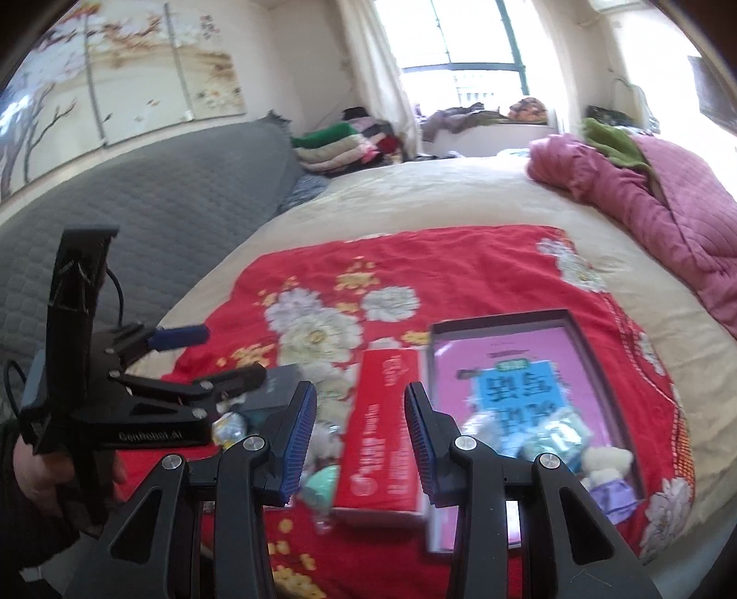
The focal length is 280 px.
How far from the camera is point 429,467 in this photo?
0.233 ft

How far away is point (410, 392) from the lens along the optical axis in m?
0.110

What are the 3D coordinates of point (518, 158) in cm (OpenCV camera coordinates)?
(94.7, -95.7, 134.9)

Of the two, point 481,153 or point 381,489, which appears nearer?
point 381,489

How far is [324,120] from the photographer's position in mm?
2361

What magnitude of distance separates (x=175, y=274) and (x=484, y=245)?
0.932 meters

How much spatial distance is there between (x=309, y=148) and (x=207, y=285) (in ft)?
4.743

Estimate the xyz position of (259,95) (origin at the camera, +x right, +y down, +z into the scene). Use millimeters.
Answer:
(-824, -1748, 1641)

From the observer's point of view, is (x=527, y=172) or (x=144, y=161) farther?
(x=527, y=172)

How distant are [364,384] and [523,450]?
183mm

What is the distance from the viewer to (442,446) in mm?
76

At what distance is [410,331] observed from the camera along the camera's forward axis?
0.454 meters

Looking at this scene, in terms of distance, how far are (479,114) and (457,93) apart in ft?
2.393

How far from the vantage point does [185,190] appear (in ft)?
2.853

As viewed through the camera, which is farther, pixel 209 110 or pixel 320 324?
pixel 209 110

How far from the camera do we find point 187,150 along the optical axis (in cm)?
87.8

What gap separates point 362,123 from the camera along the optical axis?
2.043 m

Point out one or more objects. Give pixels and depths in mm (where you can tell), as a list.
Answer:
- shallow dark-rimmed tray (502, 319): 384 mm
- red floral blanket (413, 271): 589 mm
- grey quilted sofa (153, 203): 727 mm
- lilac dress (617, 502)
- crumpled pink quilt (645, 194)
- red cardboard box (384, 432): 237 mm
